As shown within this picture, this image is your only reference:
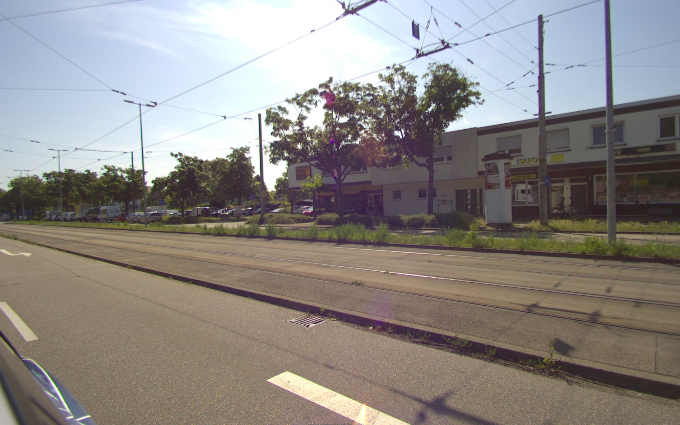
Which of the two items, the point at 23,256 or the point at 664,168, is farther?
the point at 664,168

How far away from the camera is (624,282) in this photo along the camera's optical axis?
609cm

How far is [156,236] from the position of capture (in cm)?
2325

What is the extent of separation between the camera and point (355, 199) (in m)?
44.6

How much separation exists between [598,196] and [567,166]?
3.12 metres

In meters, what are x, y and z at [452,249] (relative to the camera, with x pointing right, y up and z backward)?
(3.61, -1.14, -10.81)

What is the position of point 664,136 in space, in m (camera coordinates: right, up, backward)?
(21.91, 4.82, -23.44)

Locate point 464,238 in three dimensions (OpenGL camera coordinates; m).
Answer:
(4.35, -0.88, -11.80)

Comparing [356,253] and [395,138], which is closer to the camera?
[356,253]

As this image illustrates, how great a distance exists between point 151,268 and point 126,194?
57.0m

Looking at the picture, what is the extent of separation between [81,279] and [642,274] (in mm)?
12539

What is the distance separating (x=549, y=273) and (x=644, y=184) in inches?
865

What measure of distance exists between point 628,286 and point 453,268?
10.0 ft

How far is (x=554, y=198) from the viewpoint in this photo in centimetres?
2808

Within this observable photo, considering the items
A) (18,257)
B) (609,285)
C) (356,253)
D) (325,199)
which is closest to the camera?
(609,285)

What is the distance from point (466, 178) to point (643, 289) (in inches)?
919

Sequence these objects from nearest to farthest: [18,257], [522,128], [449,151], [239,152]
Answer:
[18,257] → [522,128] → [449,151] → [239,152]

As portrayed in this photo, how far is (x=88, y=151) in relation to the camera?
75.7ft

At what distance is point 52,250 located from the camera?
16.3 m

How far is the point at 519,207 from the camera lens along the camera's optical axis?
27323 millimetres

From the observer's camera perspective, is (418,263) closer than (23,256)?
Yes

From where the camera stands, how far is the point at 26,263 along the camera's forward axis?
38.9ft

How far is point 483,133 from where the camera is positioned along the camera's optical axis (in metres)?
27.0
